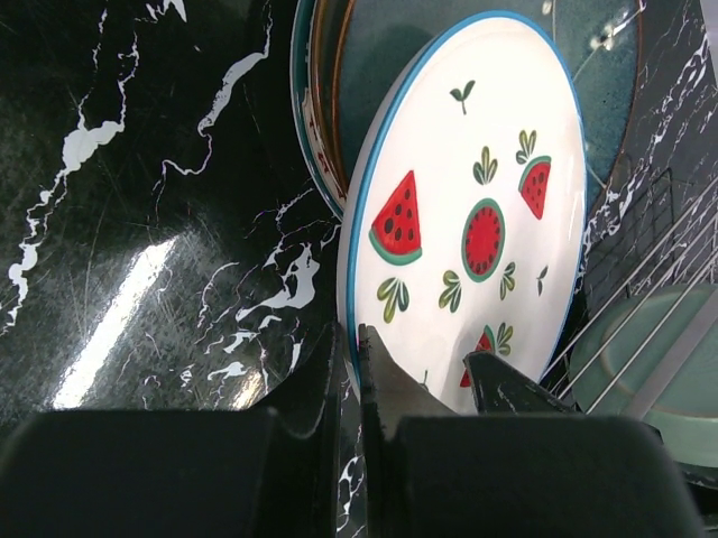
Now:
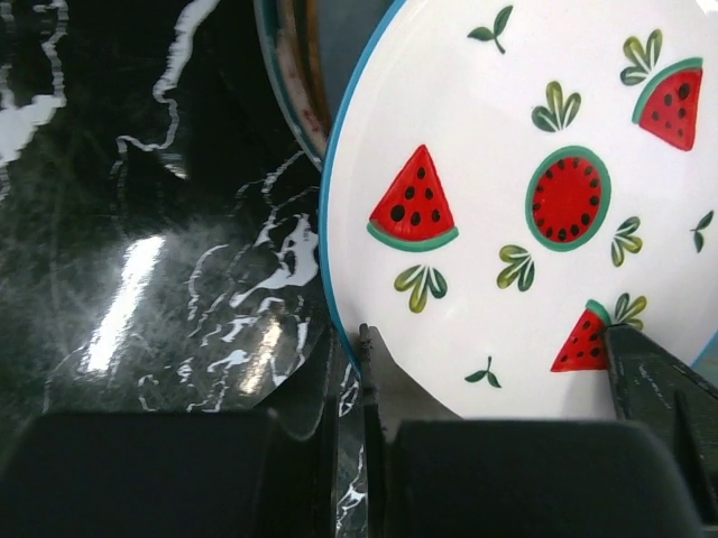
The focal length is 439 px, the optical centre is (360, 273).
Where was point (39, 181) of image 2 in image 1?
[92, 190]
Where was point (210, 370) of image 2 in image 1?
[209, 378]
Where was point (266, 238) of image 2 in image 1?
[273, 260]
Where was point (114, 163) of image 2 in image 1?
[157, 181]
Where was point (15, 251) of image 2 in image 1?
[61, 247]
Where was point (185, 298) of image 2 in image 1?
[197, 307]
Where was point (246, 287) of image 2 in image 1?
[251, 303]
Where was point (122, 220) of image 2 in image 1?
[154, 230]
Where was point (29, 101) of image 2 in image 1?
[98, 125]
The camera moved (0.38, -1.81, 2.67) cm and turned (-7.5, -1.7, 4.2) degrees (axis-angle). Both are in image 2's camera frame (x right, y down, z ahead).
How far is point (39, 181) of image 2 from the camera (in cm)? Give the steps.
Match in image 1: (92, 190)
Lens distortion: small
Without the rotation = (92, 190) rotated by (7.5, 1.7, -4.2) degrees = (94, 151)
Parallax in x = 94 - 39 = 55 px
Pixels from centre = 94 - 360 = -266 px
Depth = (focal length * move right - pixels from centre * move ahead) / parallax = (439 * 0.38 - (-266) * 2.67) / 55 = (166.82 - (-710.22)) / 55 = 877.04 / 55 = 15.9 cm
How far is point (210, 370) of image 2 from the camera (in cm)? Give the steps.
Match in image 1: (209, 378)
Lens distortion: small
Without the rotation = (209, 378) rotated by (7.5, 1.7, -4.2) degrees = (233, 328)
Parallax in y = 328 - 370 = -42 px
Pixels from centre = 328 - 273 = 55 px
Depth = (focal length * move down - pixels from centre * move ahead) / parallax = (439 * (-1.81) - 55 * 2.67) / (-42) = (-794.59 - 146.85) / (-42) = -941.44 / (-42) = 22.4 cm
